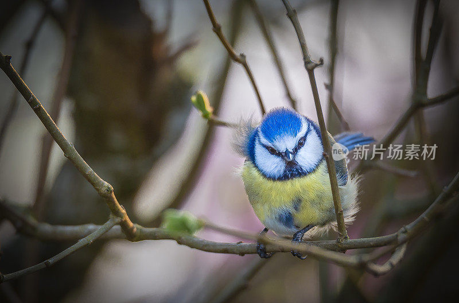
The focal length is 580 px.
point (99, 249) camera distance	0.366m
point (279, 220) distance from lens	0.290m
estimated depth of the blue tit	0.288m
point (8, 35) depth value	0.365m
point (154, 192) distance from lens	0.382m
the blue tit located at (294, 175) to point (154, 192) dist	0.125m
